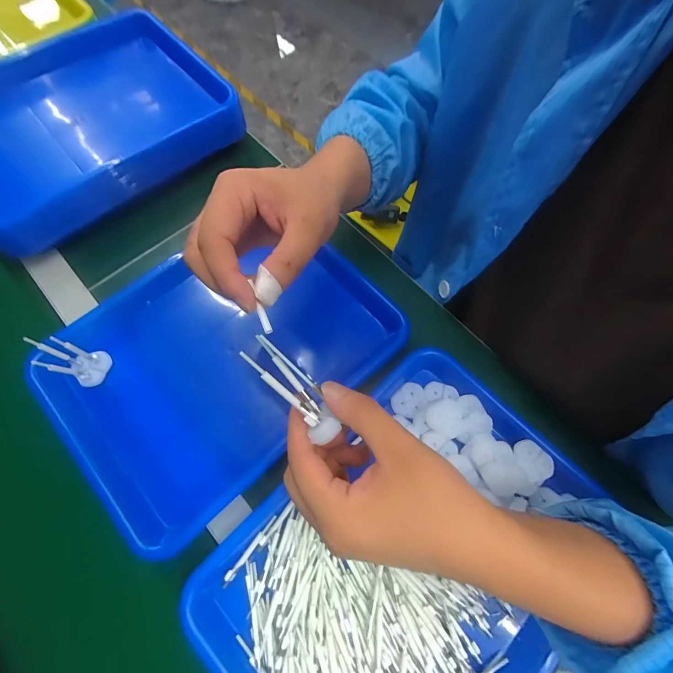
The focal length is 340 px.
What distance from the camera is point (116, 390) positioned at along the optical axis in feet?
1.190

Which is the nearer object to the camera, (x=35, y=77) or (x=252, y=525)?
(x=252, y=525)

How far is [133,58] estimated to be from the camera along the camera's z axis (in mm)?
498

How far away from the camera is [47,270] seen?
39.5 cm

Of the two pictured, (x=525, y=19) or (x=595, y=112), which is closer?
(x=595, y=112)

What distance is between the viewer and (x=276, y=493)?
0.310 m

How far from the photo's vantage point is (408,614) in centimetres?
28.5

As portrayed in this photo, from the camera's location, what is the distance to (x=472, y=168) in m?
0.310

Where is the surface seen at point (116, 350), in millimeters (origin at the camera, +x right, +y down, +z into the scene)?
(-239, 16, 372)

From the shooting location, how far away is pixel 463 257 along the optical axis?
36.9 centimetres

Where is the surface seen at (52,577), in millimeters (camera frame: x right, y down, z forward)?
(-505, 429, 608)

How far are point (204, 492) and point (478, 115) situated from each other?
408 millimetres

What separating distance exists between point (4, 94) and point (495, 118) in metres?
0.601

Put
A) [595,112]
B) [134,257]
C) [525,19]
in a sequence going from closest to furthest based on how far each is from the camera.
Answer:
[595,112] < [525,19] < [134,257]

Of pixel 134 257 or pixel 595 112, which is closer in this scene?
pixel 595 112

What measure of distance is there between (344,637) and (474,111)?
432 millimetres

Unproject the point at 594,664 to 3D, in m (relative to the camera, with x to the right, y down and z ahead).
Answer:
(0.144, 0.183, 0.191)

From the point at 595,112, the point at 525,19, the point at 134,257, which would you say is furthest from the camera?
the point at 134,257

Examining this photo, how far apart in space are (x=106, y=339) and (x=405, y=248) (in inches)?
16.28

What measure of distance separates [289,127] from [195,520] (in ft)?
5.080

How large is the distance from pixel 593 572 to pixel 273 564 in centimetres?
23.5

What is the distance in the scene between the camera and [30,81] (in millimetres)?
456

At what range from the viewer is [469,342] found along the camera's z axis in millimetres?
390
